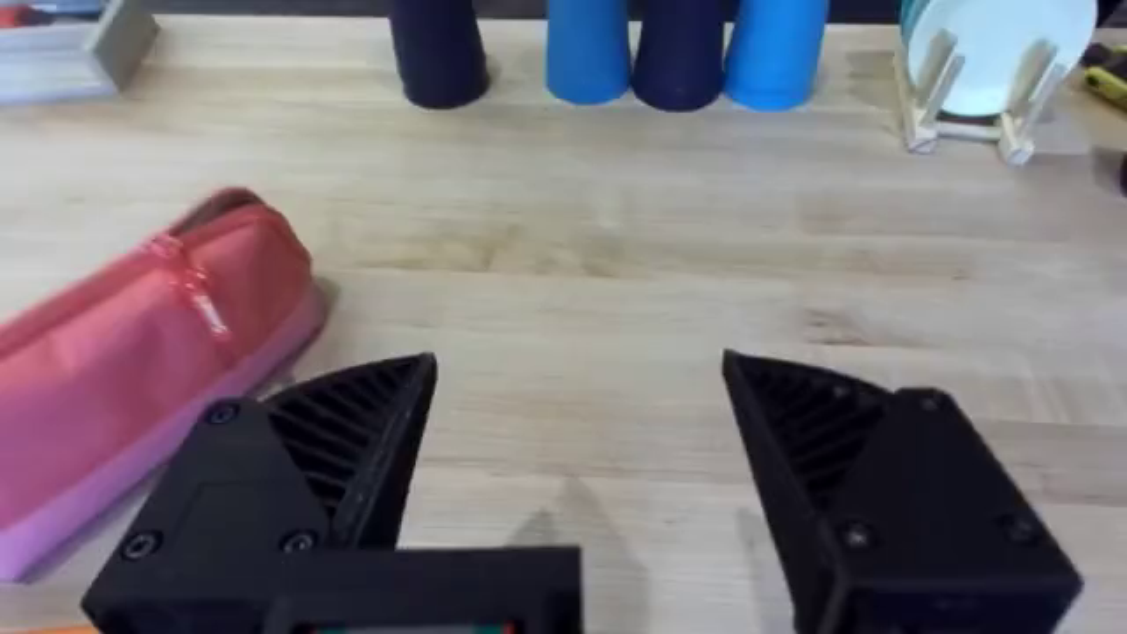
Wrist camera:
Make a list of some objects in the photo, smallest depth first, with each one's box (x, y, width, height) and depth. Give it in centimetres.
pink pencil case: [0, 190, 324, 391], 30.3 cm
blue cup: [724, 0, 105, 111], 49.2 cm
blue cup: [632, 0, 94, 111], 50.1 cm
blue cup: [389, 0, 101, 109], 50.4 cm
blue cup: [546, 0, 84, 106], 50.4 cm

